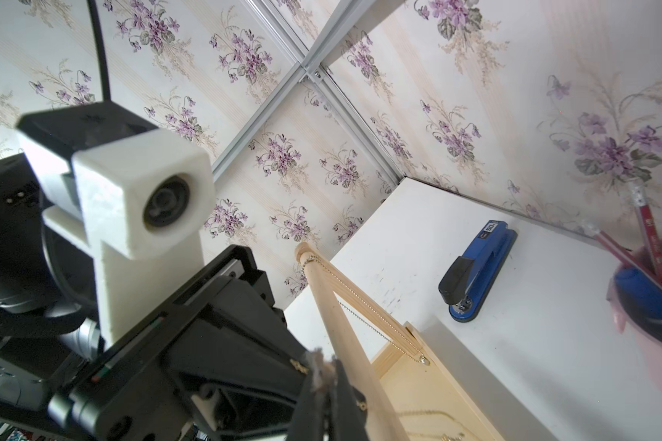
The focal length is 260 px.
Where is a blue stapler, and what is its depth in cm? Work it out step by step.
Position in the image: (470, 275)
Edges: (450, 314), (498, 221)
Apparent span = √((498 − 450)² + (314 − 221)²) = 105 px
Actual span ≈ 15.0 cm
Depth = focal length × actual span ÷ apparent span = 260 × 15.0 ÷ 105 = 37.1 cm
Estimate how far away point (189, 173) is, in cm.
8.5
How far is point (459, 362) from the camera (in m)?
0.35
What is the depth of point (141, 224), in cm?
7.6
